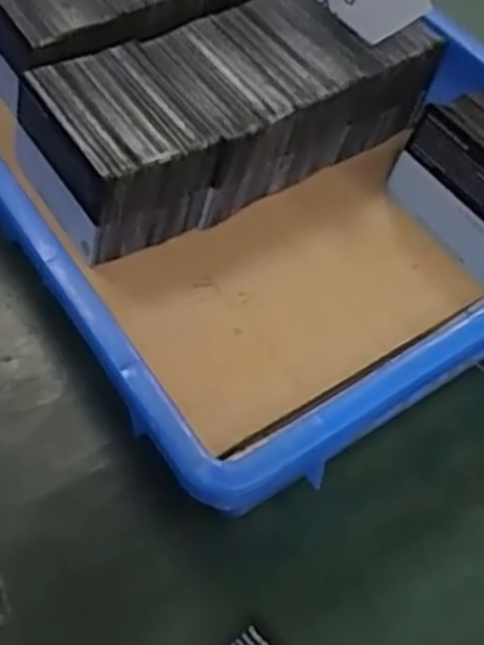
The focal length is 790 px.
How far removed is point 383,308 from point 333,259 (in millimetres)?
33

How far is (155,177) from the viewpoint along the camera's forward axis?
0.343 meters

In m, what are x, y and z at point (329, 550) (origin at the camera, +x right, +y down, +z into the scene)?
(0.034, 0.089, 0.305)

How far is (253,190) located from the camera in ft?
1.256

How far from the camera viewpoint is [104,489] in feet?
1.050

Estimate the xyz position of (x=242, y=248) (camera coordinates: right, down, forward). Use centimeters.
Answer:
(0.0, -3.5, 37.3)

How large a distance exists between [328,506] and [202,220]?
0.148 m

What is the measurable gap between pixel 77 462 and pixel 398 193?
20.0 centimetres

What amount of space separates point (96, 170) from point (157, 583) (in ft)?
0.554

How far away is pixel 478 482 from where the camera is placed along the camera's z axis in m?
0.319

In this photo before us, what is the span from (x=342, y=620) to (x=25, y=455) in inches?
5.62

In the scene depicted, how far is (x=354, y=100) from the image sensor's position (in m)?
0.381

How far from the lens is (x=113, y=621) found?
0.954 ft

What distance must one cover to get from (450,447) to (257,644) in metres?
0.115

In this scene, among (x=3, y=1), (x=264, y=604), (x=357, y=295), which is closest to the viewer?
(x=264, y=604)

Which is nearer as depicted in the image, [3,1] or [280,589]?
[280,589]

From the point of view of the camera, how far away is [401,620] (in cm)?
28.8

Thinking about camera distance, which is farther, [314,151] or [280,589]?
[314,151]

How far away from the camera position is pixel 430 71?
1.301 feet

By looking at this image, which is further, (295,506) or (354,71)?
(354,71)

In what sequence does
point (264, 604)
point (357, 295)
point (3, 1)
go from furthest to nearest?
point (3, 1) > point (357, 295) > point (264, 604)

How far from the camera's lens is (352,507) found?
318 millimetres

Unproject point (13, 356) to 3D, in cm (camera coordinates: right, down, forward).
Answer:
(-10.1, 1.5, 35.4)
